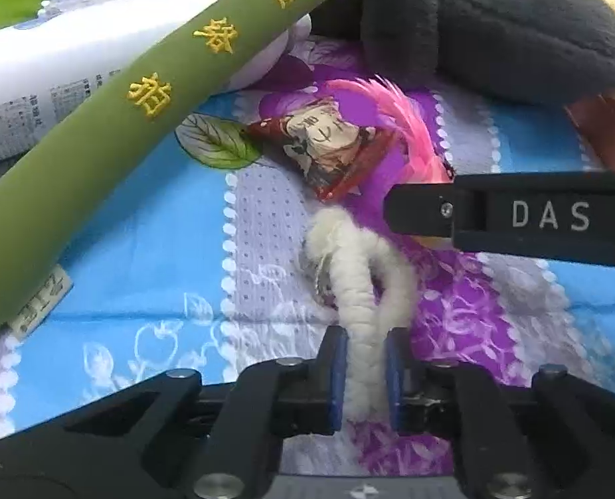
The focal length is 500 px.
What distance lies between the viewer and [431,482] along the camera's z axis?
2.38 inches

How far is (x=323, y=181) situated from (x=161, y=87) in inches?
3.20

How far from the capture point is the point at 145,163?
21.4cm

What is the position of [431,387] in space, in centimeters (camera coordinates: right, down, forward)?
(2.5, 2.9, 9.9)

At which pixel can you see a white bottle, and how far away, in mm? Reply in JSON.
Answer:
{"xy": [2, 99], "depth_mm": 174}

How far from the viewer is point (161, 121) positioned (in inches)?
6.96

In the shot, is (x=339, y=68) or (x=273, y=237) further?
(x=339, y=68)

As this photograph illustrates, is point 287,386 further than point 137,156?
No

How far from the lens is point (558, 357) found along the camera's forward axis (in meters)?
0.201

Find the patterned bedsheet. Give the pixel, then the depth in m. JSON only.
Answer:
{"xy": [155, 285], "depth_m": 0.183}

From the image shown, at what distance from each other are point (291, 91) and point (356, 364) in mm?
170

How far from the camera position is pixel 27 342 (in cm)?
15.7

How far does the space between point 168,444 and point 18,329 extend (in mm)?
115

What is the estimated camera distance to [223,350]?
17.5 cm

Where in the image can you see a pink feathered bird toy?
(417, 130)

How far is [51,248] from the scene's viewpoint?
162 millimetres

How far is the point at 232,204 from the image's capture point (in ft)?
0.705

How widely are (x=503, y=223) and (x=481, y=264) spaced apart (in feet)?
0.395

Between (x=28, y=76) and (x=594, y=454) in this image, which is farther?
(x=28, y=76)

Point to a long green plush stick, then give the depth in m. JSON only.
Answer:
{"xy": [209, 71], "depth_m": 0.184}

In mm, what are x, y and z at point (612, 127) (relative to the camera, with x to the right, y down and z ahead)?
(223, -90, 310)
